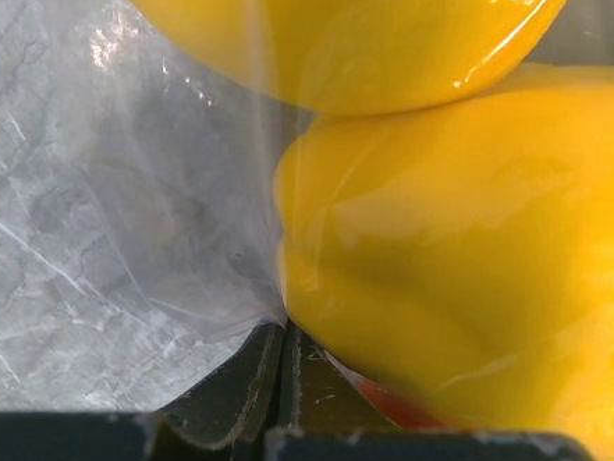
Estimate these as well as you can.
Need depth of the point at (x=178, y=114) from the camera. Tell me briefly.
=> I'd say 5.3 inches.
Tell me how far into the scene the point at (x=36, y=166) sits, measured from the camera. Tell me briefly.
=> The camera is 5.4 inches from the point at (x=36, y=166).
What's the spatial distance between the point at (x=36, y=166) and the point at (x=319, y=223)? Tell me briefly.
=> That's roughly 3.0 inches.
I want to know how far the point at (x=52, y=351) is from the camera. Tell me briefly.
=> About 6.4 inches from the camera.
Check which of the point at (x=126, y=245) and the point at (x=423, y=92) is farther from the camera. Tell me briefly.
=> Farther: the point at (x=126, y=245)
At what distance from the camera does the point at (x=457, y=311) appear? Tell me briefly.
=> Approximately 4.0 inches.
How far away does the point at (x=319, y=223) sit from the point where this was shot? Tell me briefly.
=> About 4.4 inches.
